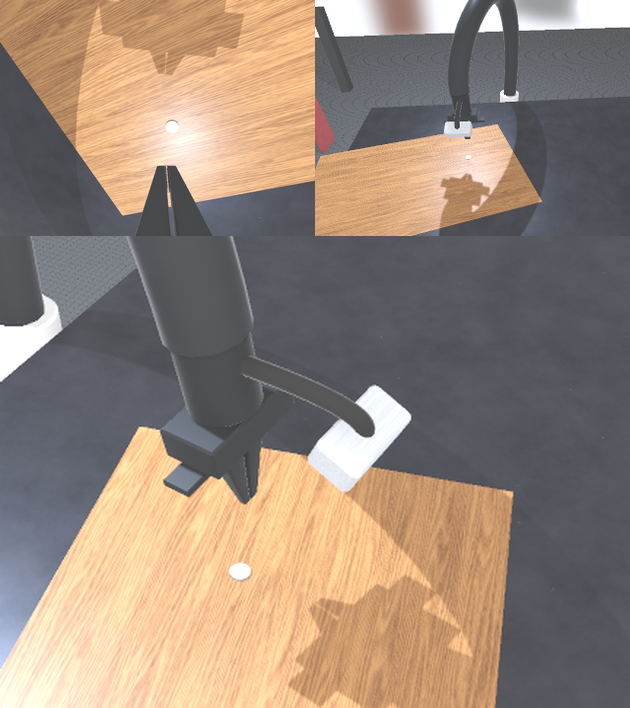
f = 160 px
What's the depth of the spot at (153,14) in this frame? 17.2 cm.
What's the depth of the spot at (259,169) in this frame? 23.6 cm.
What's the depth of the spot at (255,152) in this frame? 22.5 cm.
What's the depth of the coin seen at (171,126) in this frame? 22.2 cm.
